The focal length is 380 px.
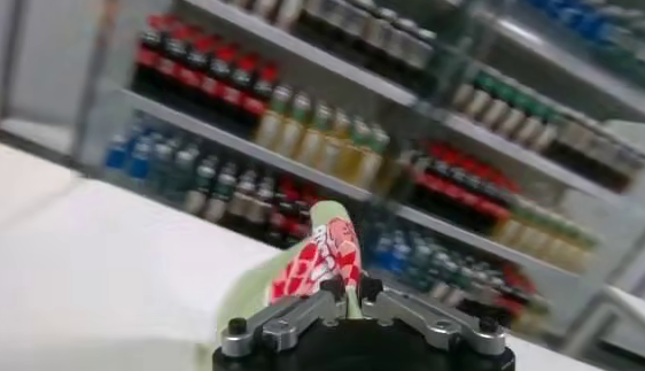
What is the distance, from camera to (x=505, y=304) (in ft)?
4.975

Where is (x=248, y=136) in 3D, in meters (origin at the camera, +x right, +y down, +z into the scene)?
(-0.244, -0.162, 1.260)

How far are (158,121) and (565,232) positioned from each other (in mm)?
1627

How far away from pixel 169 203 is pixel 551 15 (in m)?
1.452

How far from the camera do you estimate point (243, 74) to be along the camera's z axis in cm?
120.3

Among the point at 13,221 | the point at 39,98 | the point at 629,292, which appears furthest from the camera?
the point at 629,292

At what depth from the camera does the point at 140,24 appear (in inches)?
45.17

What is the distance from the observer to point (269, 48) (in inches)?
57.12

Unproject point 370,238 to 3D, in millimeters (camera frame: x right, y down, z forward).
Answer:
(163, 181, 1293)

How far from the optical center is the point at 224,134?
121.1cm

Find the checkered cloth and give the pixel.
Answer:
[325, 252]

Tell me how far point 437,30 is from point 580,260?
1069mm

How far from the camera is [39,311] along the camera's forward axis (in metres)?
0.340

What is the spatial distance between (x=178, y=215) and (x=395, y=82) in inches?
36.81

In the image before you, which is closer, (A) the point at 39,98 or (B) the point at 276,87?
(B) the point at 276,87

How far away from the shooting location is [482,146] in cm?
160.8

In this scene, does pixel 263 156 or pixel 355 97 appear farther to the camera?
pixel 355 97

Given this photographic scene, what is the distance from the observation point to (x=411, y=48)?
1236mm
